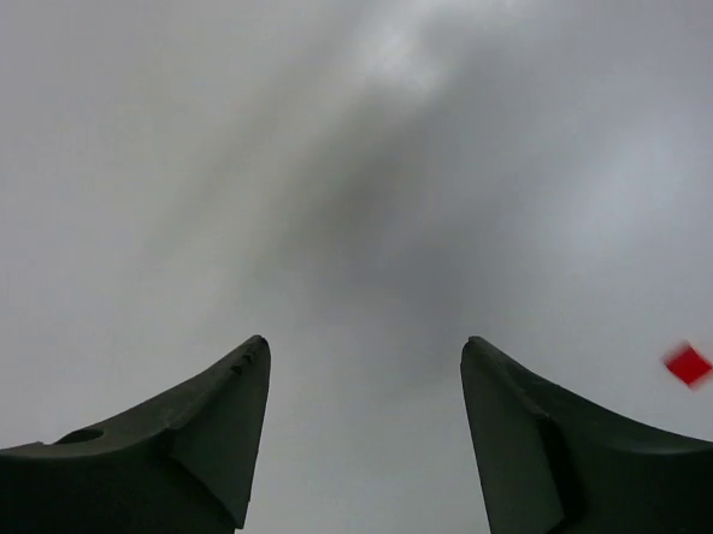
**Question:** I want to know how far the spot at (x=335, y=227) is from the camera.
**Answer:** 0.24 meters.

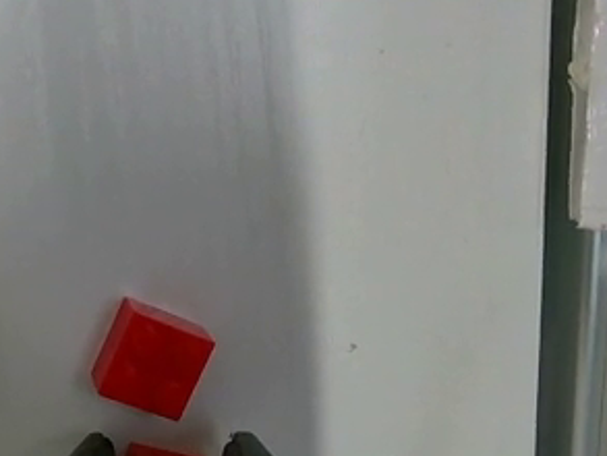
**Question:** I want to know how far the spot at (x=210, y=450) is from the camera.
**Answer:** 0.15 meters.

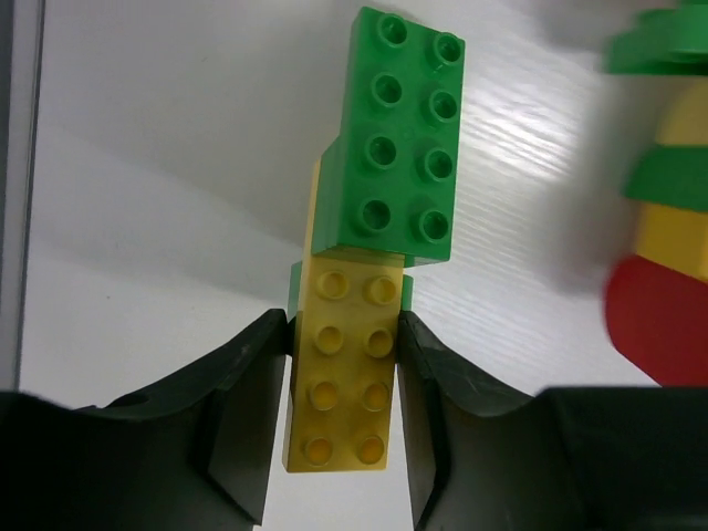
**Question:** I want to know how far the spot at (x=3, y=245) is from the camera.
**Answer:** 0.19 meters.

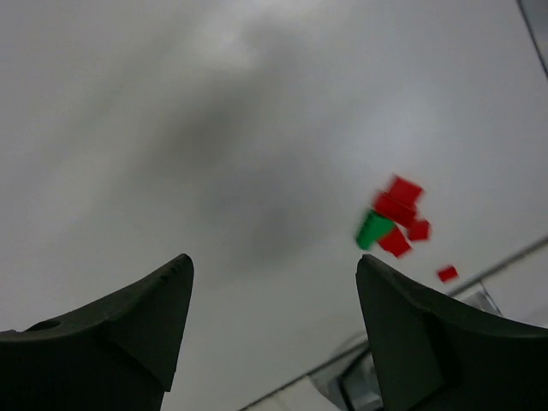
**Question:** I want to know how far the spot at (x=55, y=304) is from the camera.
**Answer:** 0.31 meters.

